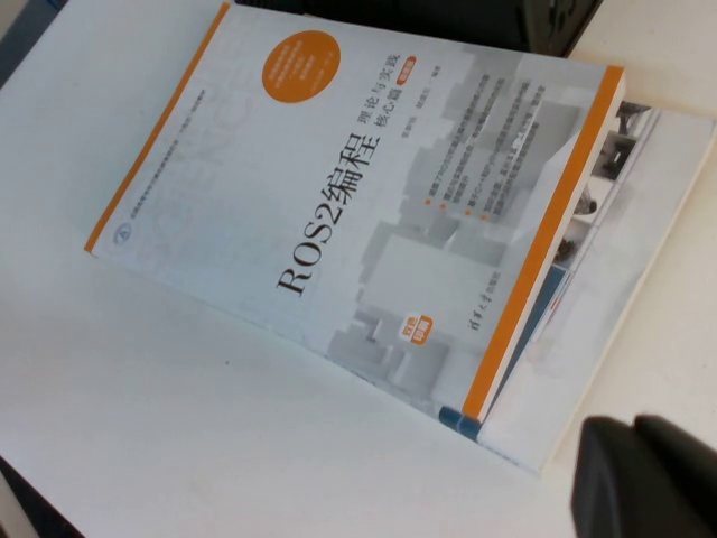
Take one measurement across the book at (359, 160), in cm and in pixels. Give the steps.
True size ≈ 18.6 cm
Opposite edges: (283, 336), (414, 36)
Size in the image = √((414 - 283)² + (336 - 36)²) = 327 px
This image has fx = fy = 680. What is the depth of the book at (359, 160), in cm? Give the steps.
Distance = focal length × true size / size in the image = 680 × 18.6 / 327 = 38.7 cm
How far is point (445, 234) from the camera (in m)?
0.339
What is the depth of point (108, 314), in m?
0.446
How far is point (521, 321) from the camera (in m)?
0.316
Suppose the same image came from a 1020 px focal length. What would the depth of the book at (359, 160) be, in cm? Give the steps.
Distance = focal length × true size / size in the image = 1020 × 18.6 / 327 = 58.0 cm
